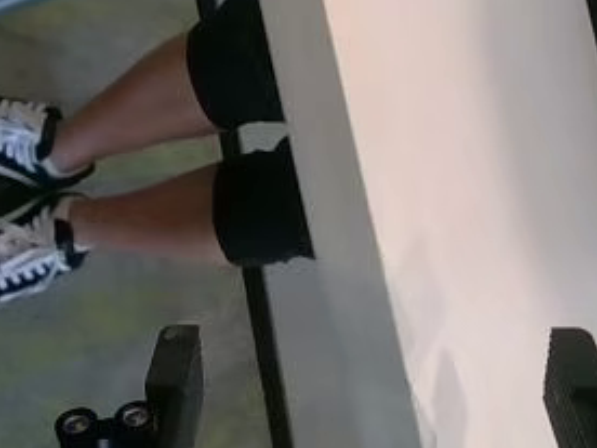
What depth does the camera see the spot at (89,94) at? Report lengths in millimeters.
1248 mm
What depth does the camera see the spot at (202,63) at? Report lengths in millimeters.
869 mm
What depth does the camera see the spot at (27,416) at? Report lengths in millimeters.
1091 mm
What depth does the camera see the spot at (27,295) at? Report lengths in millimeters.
1044 mm
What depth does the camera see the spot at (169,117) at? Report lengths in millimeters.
945 mm
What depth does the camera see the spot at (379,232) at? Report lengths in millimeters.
200 mm
